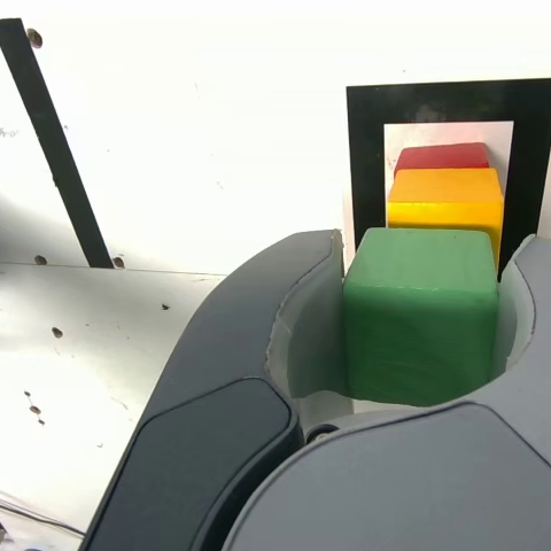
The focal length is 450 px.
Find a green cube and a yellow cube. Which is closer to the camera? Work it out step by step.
Green cube: at (420, 295), depth ≈ 11.1 cm
Yellow cube: at (470, 201), depth ≈ 14.5 cm
Compare the depths: 11.1 < 14.5
Answer: green cube
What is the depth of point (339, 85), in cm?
21.7
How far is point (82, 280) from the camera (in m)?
0.318
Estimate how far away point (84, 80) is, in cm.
24.3
